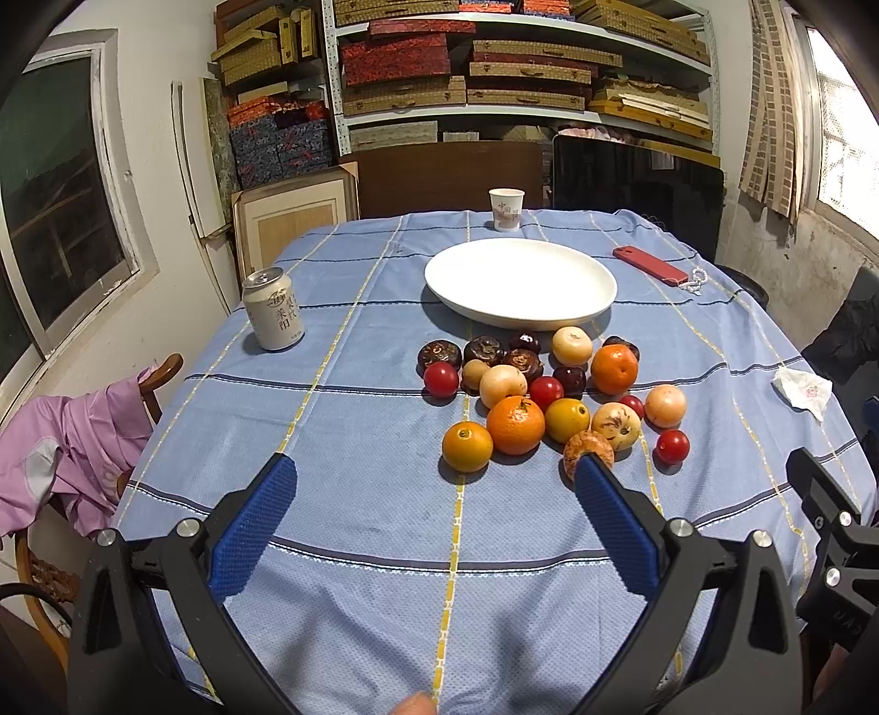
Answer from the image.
How wide is the small orange at x=517, y=425 from the gripper's point of view, in cm? Reply in plain English.
Best guess: 4.3 centimetres.
Using depth, how far is the white plate at x=495, y=281 from the drink can at x=267, y=291, in cm? Reply in plain English.
That's roughly 30.3 centimetres.
